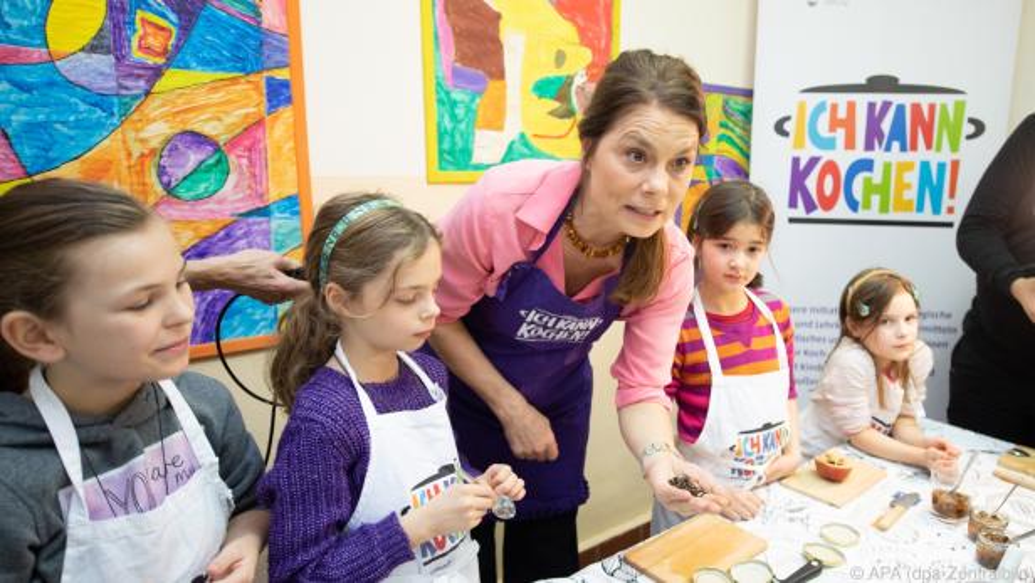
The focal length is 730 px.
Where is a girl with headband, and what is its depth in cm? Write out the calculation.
Location: (876, 377)
Edge pixels: (876, 269), (877, 456)
Apparent size = √((877 - 876)² + (456 - 269)²) = 187 px
Physical size ≈ 38.8 cm
Distance from the camera = focal length · physical size / apparent size = 730 · 38.8 / 187 = 151.5 cm
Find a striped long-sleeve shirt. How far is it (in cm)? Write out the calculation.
Location: (733, 357)
Edge pixels: (674, 400), (787, 306)
Apparent size = √((787 - 674)² + (400 - 306)²) = 147 px
Physical size ≈ 28.9 cm
Distance from the camera = focal length · physical size / apparent size = 730 · 28.9 / 147 = 143.5 cm
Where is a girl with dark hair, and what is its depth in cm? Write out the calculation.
Location: (735, 355)
Edge pixels: (735, 183), (735, 516)
Apparent size = 516 - 183 = 333 px
Physical size ≈ 64.7 cm
Distance from the camera = focal length · physical size / apparent size = 730 · 64.7 / 333 = 141.8 cm
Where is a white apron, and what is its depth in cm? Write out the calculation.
Location: (736, 419)
Edge pixels: (681, 521), (768, 308)
Apparent size = √((768 - 681)² + (521 - 308)²) = 230 px
Physical size ≈ 43.8 cm
Distance from the camera = focal length · physical size / apparent size = 730 · 43.8 / 230 = 139.0 cm
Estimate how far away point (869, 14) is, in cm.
204.6
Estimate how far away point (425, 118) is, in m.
1.607
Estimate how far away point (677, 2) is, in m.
2.079
